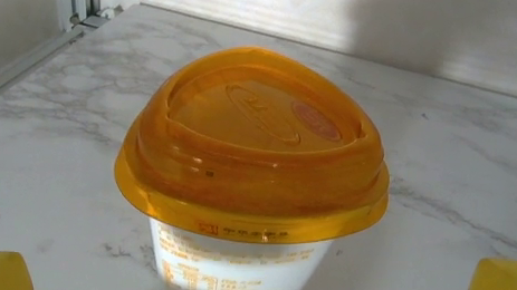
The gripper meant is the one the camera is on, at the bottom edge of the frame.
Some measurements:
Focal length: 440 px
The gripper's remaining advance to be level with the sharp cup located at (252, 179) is 0.046 meters.
